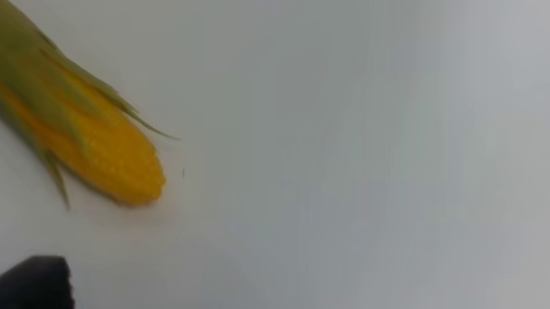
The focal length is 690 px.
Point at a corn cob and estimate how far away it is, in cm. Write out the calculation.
Position in the image: (70, 130)
Endpoints: (27, 142), (88, 72)
Size in the image = sqrt((88 - 27)**2 + (142 - 72)**2) = 93 px
Actual size ~ 5.2 cm
Depth = focal length * actual size / size in the image = 690 * 5.2 / 93 = 38.6 cm
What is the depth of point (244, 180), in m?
0.399
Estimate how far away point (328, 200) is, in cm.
39.4
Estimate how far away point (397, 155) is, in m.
0.411
